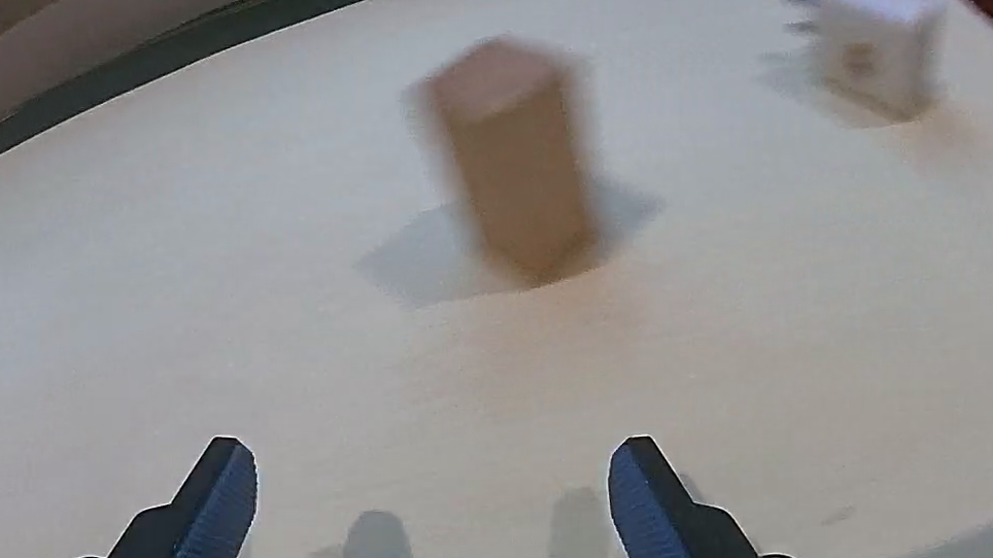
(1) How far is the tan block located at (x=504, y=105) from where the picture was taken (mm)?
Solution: about 144 mm
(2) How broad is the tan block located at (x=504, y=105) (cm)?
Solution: about 3.3 cm
